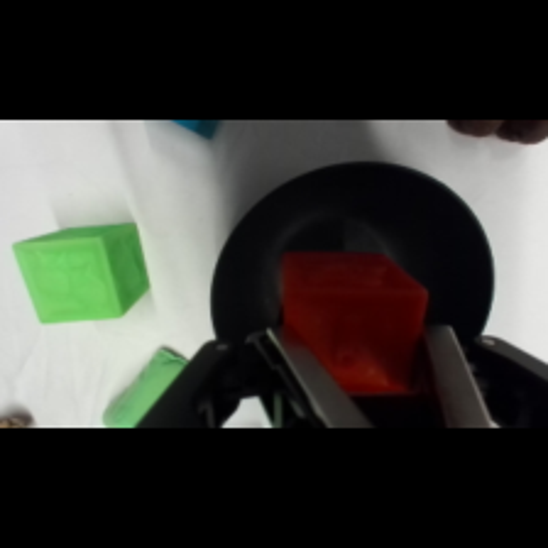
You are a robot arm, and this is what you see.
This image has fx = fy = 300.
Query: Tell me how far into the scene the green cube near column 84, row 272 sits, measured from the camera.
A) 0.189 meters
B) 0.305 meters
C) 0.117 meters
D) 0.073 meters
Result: A) 0.189 meters
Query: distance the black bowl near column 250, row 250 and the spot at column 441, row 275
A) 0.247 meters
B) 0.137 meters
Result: B) 0.137 meters
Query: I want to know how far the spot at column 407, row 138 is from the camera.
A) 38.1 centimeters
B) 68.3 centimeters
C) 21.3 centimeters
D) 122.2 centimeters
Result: C) 21.3 centimeters
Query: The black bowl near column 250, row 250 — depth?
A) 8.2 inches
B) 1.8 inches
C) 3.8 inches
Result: A) 8.2 inches
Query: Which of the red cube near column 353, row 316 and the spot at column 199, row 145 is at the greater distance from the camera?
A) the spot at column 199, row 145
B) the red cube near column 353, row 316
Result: A) the spot at column 199, row 145
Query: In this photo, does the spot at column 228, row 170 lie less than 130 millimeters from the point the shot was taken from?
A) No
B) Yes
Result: A) No
